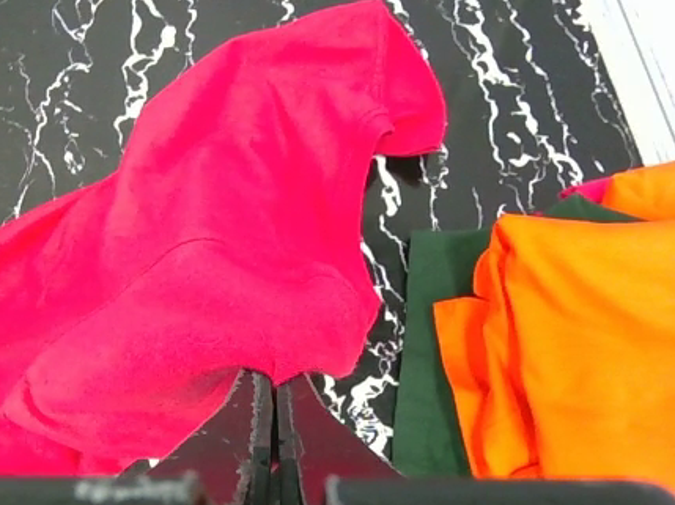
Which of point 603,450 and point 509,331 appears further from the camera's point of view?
point 509,331

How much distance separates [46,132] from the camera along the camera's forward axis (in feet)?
1.506

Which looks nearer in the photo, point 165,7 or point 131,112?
point 131,112

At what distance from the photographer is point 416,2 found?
541 mm

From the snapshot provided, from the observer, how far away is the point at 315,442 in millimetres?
91

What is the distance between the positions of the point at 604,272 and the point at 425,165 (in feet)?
0.595

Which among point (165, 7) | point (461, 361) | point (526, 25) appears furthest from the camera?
point (526, 25)

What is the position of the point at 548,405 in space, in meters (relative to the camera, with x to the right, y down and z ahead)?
(0.113, 0.083, 0.337)

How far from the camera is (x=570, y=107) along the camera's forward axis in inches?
20.50

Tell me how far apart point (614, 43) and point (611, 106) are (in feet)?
0.218

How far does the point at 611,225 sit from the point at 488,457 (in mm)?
144

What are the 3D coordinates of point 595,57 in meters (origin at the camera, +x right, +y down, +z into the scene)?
(0.213, -0.161, 0.542)

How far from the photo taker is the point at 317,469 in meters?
0.081

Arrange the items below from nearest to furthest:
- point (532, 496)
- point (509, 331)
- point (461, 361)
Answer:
point (532, 496), point (509, 331), point (461, 361)

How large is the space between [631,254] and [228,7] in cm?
36.6

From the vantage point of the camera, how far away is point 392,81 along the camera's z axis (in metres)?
0.419

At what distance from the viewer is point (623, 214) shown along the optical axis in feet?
1.349

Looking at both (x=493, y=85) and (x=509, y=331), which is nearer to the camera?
(x=509, y=331)

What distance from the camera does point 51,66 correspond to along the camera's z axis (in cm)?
47.9

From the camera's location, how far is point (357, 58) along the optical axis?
406 millimetres

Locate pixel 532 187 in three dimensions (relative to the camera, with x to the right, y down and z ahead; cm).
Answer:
(14.8, -4.9, 49.1)

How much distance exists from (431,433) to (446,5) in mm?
356

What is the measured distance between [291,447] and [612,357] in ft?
0.972
